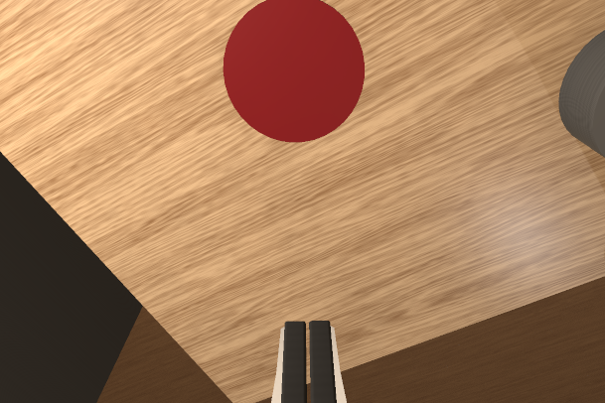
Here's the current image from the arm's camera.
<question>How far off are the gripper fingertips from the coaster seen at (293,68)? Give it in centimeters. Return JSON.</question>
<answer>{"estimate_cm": 24.8}</answer>
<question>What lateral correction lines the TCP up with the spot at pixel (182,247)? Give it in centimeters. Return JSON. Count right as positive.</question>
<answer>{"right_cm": -10.7}</answer>
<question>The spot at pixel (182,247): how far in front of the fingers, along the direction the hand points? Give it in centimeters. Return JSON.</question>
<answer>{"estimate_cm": 25.5}</answer>
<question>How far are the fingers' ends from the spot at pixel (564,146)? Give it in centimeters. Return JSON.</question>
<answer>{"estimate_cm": 32.3}</answer>
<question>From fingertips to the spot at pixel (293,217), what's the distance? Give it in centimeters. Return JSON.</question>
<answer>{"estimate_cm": 27.3}</answer>
